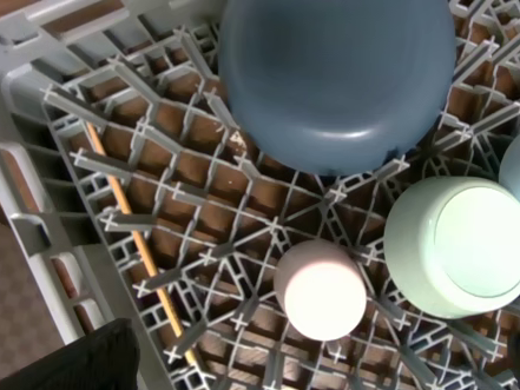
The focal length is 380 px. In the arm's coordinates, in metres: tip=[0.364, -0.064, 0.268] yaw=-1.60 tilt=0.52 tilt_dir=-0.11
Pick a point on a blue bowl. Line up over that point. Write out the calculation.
Blue bowl: pixel (336, 65)
Going straight down, the gripper lands at: (307, 283)
Gap right in the picture ≈ 0.020 m
Gap up in the picture ≈ 0.158 m
Picture right, in the arm's axes = (cos(yaw), sin(yaw)) = (cos(-1.60), sin(-1.60)) = (-0.029, -1.000)
Picture up, in the arm's axes = (-sin(yaw), cos(yaw)) = (1.000, -0.029)
Move = gap right * picture right + gap up * picture up = 0.020 * (-0.029, -1.000) + 0.158 * (1.000, -0.029) = (0.157, -0.025) m
Goal = tip + move = (0.364, -0.064) + (0.157, -0.025) = (0.521, -0.089) m
Length of the move = sqrt(0.157^2 + (-0.025)^2) = 0.159 m
Already lined up (within 0.02 m)? 0.159 >= 0.02, so no
